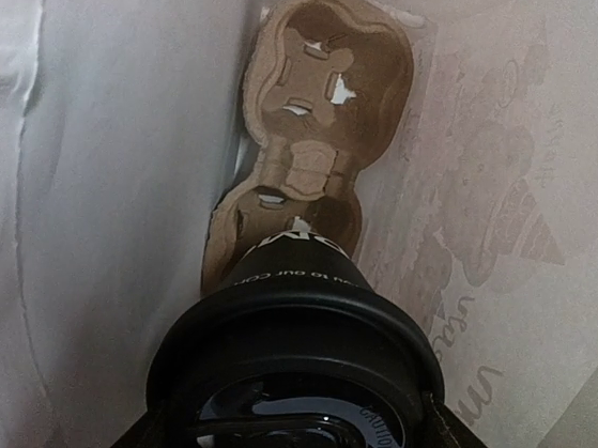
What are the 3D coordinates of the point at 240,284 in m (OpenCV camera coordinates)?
(-0.014, 0.015, 0.087)

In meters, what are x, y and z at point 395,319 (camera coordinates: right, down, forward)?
(0.023, 0.023, 0.084)

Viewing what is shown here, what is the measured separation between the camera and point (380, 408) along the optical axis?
2.94 inches

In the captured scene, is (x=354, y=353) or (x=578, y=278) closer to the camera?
(x=354, y=353)

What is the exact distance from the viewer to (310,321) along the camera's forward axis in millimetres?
81

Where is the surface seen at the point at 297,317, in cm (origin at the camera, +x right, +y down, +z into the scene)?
(0.0, 2.1, 8.2)

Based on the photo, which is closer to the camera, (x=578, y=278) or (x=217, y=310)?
(x=217, y=310)

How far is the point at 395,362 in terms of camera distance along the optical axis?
7.9cm

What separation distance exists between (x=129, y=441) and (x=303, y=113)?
17.9 cm

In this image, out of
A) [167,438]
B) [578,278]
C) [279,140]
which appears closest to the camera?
[167,438]

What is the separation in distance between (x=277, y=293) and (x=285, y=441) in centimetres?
3.7

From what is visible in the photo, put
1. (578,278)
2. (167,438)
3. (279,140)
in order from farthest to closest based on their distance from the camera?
(279,140) > (578,278) > (167,438)

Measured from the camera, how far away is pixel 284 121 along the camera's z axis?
201mm

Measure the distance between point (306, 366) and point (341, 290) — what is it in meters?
0.021

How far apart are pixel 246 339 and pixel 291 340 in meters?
0.010

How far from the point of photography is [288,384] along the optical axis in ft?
0.244

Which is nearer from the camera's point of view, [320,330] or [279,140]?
[320,330]

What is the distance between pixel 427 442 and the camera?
2.68 inches

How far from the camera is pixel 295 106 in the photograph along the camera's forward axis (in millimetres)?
199

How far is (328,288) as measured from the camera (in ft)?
0.278

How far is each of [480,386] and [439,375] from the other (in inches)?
2.66

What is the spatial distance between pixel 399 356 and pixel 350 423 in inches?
0.80

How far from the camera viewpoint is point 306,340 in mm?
75
